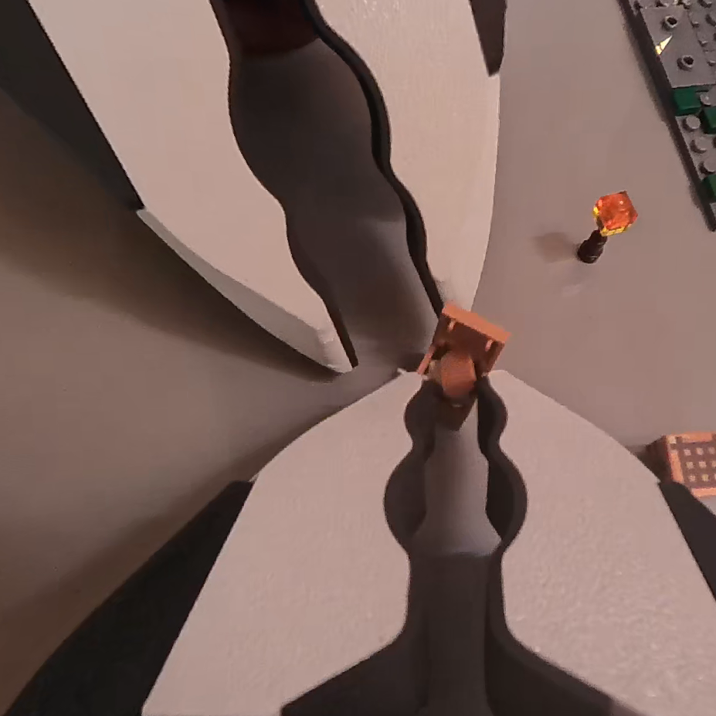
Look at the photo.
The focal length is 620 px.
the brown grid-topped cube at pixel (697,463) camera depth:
14 cm
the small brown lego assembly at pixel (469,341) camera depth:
14 cm
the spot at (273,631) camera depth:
7 cm
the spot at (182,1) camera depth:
12 cm
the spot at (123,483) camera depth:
15 cm
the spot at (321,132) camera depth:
19 cm
